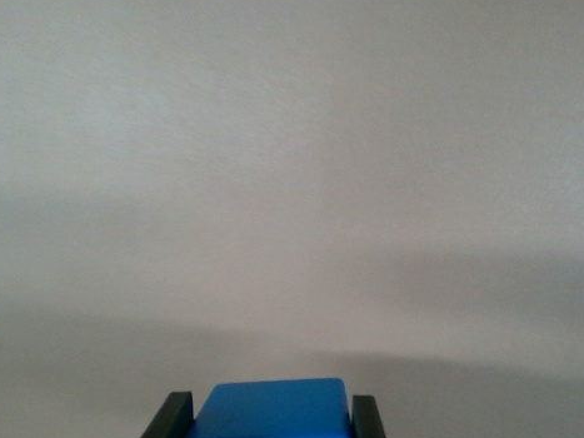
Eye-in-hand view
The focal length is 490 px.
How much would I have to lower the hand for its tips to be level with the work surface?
3.9 in
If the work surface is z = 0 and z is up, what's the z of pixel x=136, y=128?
0.0 in
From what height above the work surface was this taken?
9.9 in
